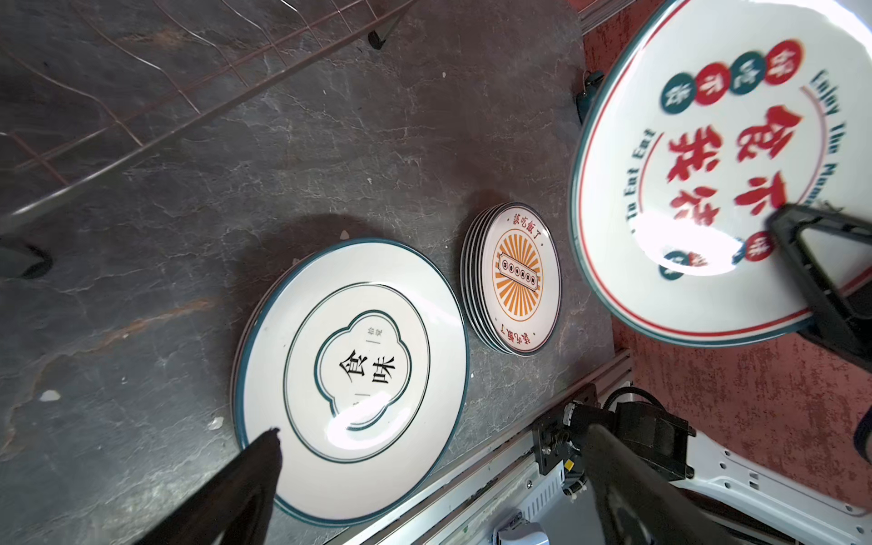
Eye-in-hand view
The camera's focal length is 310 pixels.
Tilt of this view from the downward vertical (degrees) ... 41
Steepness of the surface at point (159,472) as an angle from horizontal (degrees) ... 0
